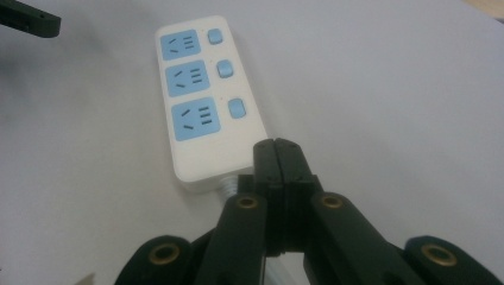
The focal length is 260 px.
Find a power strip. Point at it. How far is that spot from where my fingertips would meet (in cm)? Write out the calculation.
Where the fingertips would meet: at (272, 157), depth ~ 11.2 cm
Power strip: at (215, 127), depth ~ 19.5 cm
Forward = object depth - fingertip depth = 19.5 - 11.2 = 8.3 cm
Right of the fingertips ~ -3.6 cm
Down from the fingertips ~ -1.8 cm
Total distance = sqrt(forward**2 + right**2 + down**2) = sqrt(8.3**2 + (-3.6)**2 + (-1.8)**2) = 9.2 cm
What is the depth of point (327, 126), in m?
0.226
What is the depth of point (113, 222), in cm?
19.3
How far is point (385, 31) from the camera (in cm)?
27.7
